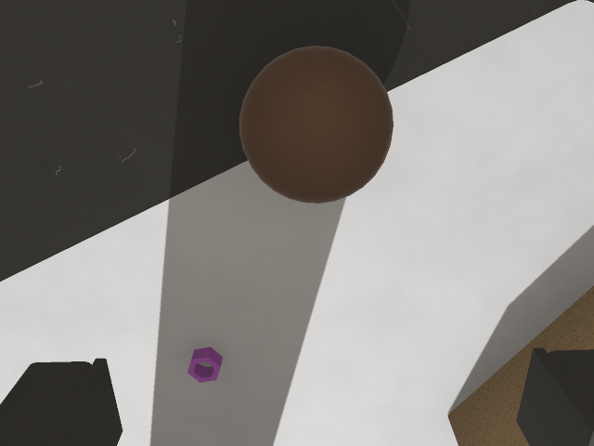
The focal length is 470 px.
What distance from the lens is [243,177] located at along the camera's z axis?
21.2 cm

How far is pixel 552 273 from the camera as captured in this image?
23.2 centimetres

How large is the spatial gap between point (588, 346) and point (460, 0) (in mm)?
166

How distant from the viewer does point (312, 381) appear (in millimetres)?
262

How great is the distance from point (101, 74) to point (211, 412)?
0.19m

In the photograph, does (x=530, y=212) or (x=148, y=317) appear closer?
(x=530, y=212)

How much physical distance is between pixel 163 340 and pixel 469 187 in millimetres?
175

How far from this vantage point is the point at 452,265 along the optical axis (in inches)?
9.07

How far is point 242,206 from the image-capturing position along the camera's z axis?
0.716 feet

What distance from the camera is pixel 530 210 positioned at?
0.22 metres

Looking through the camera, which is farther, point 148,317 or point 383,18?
point 148,317

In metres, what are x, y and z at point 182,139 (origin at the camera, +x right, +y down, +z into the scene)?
(-0.051, -0.037, 0.205)

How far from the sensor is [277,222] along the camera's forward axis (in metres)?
0.22

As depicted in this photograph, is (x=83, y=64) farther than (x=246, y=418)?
No

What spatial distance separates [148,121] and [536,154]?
172mm

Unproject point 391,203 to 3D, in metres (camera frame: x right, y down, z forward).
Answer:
(0.044, -0.009, 0.217)

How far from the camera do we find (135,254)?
22.9 cm
